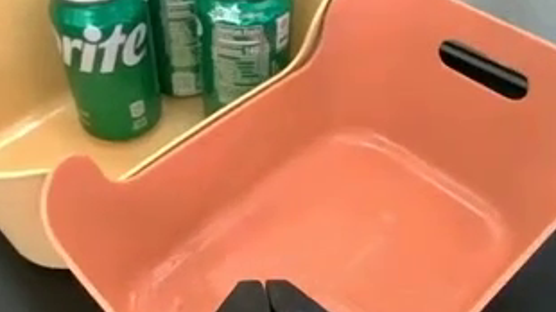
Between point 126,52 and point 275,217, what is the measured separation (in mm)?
148

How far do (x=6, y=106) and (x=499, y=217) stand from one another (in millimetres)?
355

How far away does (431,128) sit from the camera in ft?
1.355

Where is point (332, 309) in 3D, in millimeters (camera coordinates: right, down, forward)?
(32, 92, 351)

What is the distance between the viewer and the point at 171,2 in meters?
0.402

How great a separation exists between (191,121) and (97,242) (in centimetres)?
17.5

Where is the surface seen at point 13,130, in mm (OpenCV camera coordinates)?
(-205, -21, 435)

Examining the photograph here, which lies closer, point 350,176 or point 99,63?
point 99,63

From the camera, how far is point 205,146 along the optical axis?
1.154 ft

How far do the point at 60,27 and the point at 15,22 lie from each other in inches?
2.25

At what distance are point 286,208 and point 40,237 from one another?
0.164 m

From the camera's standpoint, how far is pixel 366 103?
43.2 cm

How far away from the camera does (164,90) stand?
46.3 centimetres

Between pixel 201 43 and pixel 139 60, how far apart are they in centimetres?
4.4

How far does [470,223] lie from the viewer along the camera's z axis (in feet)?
1.311

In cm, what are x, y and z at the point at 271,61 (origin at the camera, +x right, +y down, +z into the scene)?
(-0.6, -6.1, 39.3)

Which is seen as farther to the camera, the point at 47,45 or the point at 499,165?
the point at 47,45

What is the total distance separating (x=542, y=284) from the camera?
377 mm

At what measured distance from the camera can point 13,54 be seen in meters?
0.410

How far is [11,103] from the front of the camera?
42.5 centimetres

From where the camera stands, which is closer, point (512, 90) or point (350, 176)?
point (512, 90)
